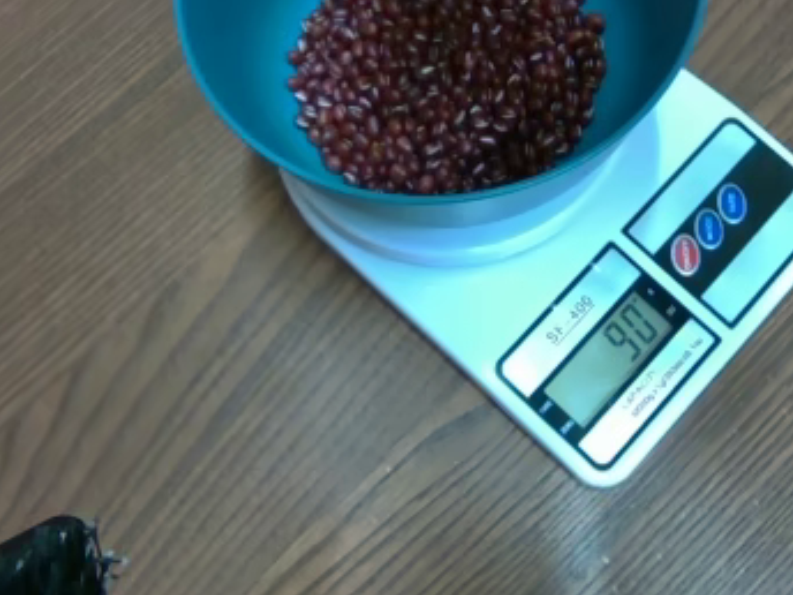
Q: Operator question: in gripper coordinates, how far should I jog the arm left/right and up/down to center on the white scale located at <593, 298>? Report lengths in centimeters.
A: You'd move 4.7 centimeters to the right and 5.2 centimeters down.
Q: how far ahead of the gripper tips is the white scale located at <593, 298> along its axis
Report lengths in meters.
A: 0.182 meters in the pointing direction.
